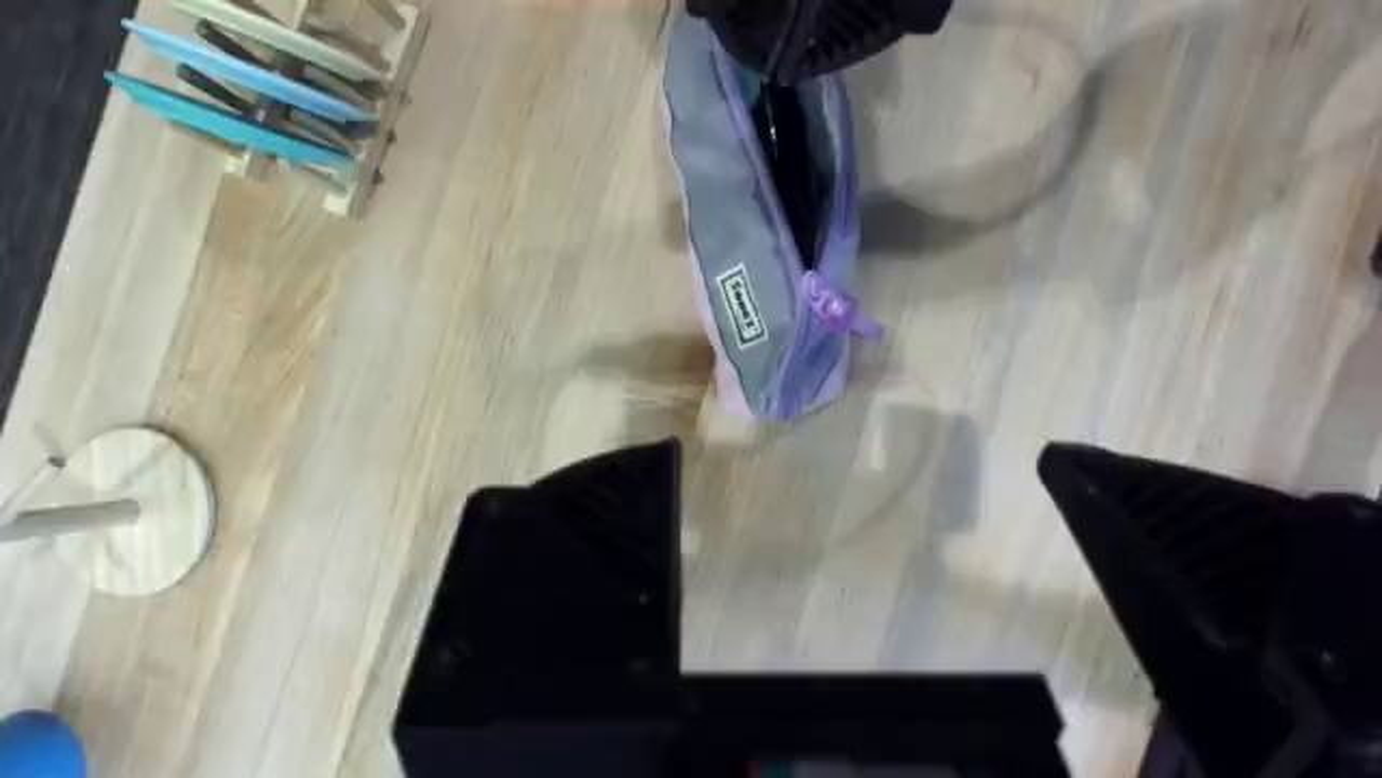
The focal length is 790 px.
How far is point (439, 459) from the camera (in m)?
0.46
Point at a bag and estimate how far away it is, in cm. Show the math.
Pixel: (754, 238)
Edges: (686, 220), (855, 199)
Size in pixels = sqrt((855 - 686)^2 + (220 - 199)^2) = 170 px
Real size: about 8.6 cm
Distance = focal length * real size / size in pixels = 790 * 8.6 / 170 = 40.0 cm
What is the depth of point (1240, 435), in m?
0.43
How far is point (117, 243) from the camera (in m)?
0.48
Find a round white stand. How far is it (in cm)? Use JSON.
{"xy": [119, 508], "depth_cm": 45.7}
